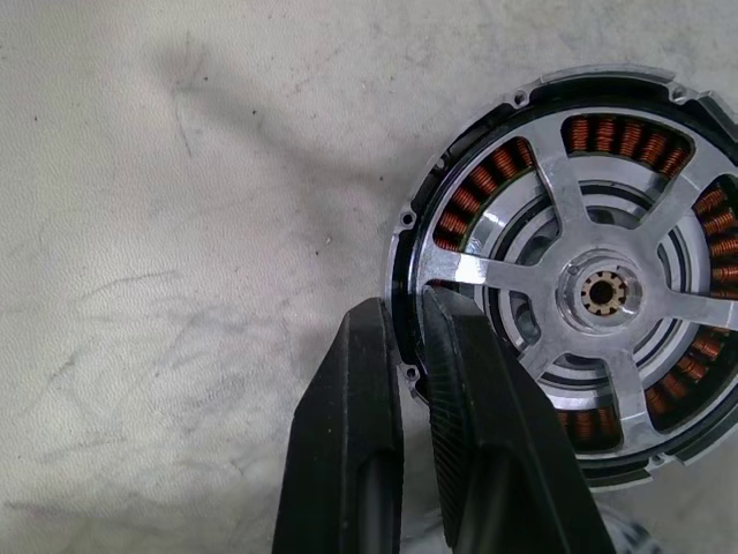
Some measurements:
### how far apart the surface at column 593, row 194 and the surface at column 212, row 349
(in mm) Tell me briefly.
Close to 102 mm.

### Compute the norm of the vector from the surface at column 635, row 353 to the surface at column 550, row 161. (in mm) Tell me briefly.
Roughly 49 mm.

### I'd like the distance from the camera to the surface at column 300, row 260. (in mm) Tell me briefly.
Roughly 123 mm from the viewpoint.

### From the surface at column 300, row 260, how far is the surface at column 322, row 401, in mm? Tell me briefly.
Best guess: 62 mm.

